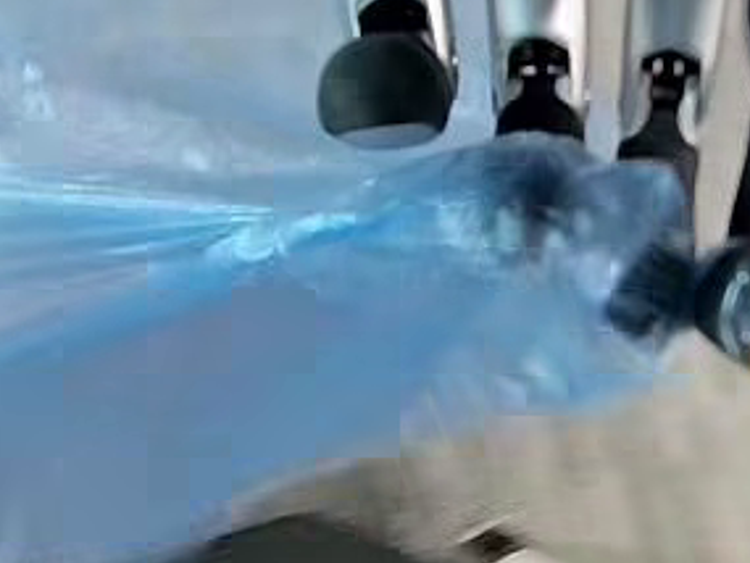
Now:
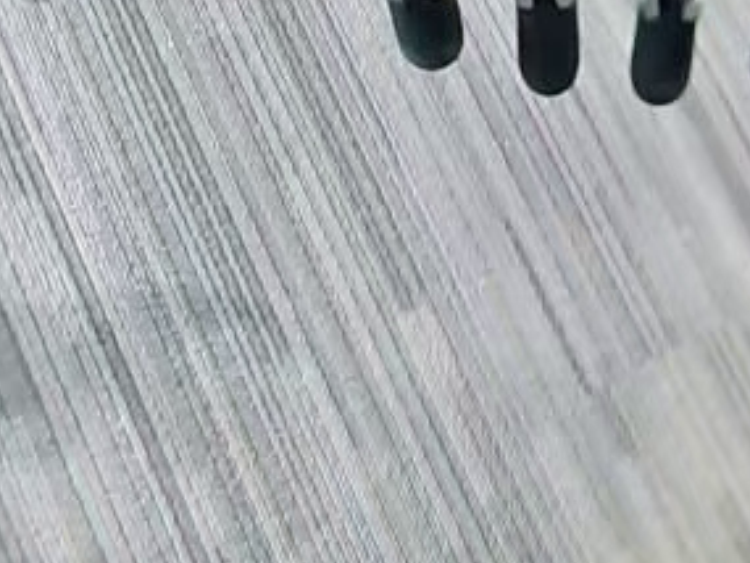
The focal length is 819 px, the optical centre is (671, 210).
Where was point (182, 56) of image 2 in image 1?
out of view
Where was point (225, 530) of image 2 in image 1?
out of view
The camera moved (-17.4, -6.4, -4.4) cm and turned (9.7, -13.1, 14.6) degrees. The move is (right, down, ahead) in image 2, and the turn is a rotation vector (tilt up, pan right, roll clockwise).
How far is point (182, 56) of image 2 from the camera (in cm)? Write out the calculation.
Match in image 1: out of view, so can't triangulate
Estimated depth ≈ 55.8 cm
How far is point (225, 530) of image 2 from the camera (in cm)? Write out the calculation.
Match in image 1: out of view, so can't triangulate
Estimated depth ≈ 49.5 cm
